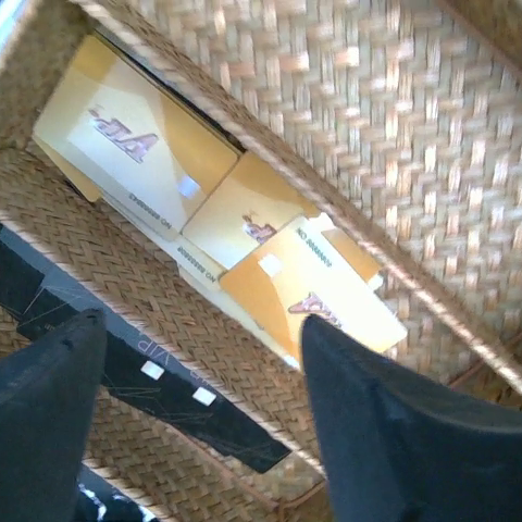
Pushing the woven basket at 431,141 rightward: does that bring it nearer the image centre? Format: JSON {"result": "no"}
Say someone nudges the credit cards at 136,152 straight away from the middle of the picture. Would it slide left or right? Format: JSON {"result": "left"}
